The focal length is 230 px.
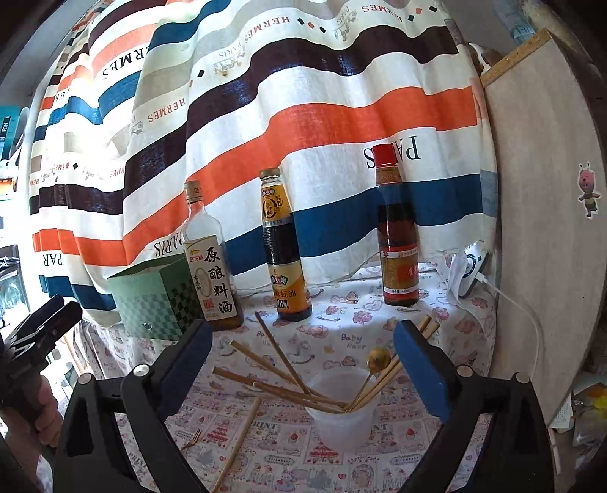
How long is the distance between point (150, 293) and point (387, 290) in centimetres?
39.6

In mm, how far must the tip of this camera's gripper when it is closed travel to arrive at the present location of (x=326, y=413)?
169

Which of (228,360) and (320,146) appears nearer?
(320,146)

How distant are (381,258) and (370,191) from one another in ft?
0.353

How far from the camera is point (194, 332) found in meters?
0.092

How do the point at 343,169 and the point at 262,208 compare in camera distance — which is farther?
the point at 262,208

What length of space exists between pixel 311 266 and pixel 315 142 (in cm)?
16.9

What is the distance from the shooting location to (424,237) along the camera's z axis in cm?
31.4

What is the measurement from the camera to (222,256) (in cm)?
35.5

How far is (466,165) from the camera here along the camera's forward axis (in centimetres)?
27.5

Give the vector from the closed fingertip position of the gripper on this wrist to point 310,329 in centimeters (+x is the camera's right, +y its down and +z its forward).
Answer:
(0.9, 7.5, 20.9)

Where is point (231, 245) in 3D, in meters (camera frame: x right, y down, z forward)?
(-0.127, -0.017, 0.397)

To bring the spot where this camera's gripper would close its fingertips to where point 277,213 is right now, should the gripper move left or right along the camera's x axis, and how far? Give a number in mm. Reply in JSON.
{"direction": "left", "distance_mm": 39}

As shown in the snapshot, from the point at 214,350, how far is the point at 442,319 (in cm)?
37.7

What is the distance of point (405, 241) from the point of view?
0.328 metres

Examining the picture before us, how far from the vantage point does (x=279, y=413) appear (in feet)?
1.091

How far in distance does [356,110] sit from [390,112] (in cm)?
6.6

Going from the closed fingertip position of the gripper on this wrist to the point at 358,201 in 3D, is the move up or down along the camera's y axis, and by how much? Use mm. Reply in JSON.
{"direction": "up", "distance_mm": 116}

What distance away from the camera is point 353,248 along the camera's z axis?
0.329 m

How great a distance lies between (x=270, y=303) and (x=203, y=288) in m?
0.144

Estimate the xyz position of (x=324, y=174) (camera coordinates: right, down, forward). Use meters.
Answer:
(0.027, -0.106, 0.290)

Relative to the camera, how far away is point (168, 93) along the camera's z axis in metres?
0.325

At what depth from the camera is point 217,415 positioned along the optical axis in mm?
330

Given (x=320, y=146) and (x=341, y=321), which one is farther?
(x=341, y=321)

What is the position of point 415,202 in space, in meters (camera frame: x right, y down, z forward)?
(0.165, -0.078, 0.307)
